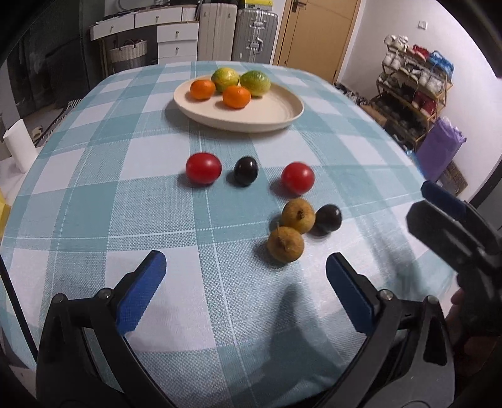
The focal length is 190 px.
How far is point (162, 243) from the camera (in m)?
0.153
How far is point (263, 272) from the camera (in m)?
0.150
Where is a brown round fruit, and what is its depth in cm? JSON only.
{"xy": [298, 214], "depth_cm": 16.1}
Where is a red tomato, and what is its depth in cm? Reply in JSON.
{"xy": [298, 177], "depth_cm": 18.9}
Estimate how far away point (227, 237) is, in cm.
16.7
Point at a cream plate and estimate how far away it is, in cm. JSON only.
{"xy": [274, 111], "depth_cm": 32.3}
